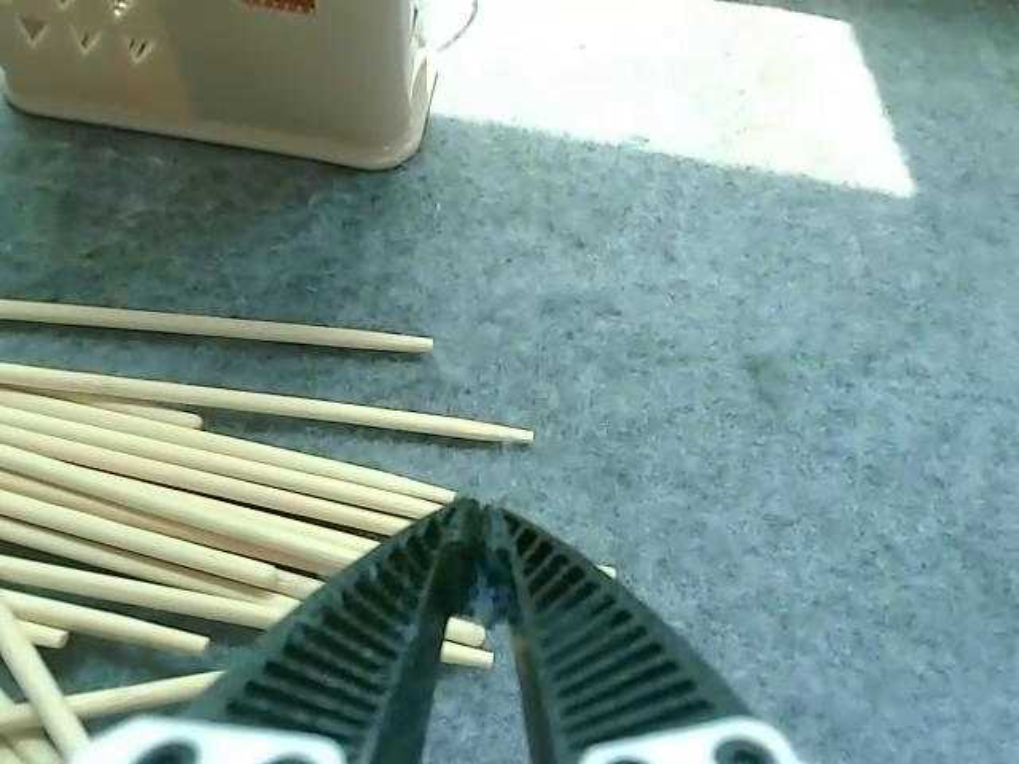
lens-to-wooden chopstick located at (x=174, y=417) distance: 0.200 meters
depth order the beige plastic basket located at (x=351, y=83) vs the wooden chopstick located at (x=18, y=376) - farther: the beige plastic basket
